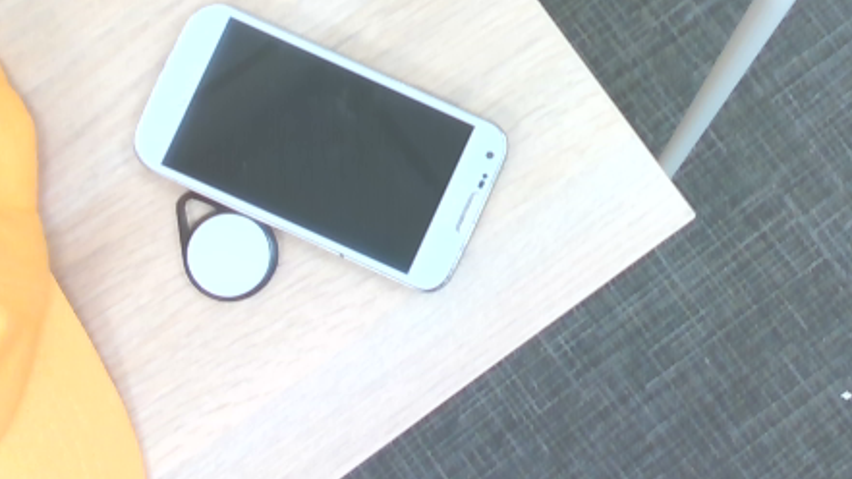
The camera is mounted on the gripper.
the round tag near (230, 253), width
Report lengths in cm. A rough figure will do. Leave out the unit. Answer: 4
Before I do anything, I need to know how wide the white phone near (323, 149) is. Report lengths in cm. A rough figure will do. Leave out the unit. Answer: 7
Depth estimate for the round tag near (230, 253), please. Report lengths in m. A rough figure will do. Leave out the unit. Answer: 0.43
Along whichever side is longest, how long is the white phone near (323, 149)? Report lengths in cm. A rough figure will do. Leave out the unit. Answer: 13
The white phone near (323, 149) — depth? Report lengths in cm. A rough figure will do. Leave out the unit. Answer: 43
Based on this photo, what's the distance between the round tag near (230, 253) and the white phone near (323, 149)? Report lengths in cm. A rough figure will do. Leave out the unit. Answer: 5
